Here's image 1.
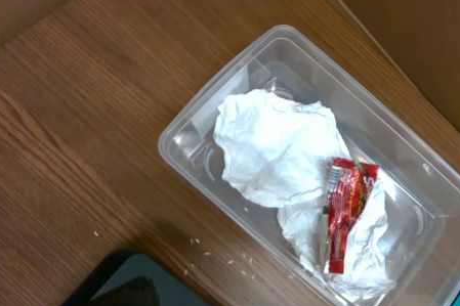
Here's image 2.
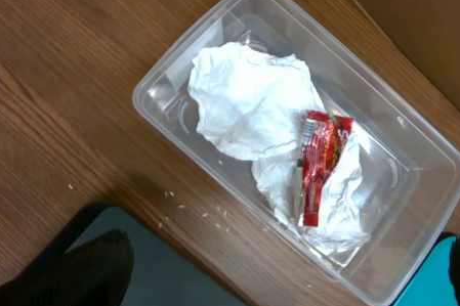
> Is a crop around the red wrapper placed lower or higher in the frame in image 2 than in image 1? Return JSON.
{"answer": "higher"}
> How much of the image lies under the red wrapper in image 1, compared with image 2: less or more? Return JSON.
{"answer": "less"}
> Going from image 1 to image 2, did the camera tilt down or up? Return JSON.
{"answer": "down"}
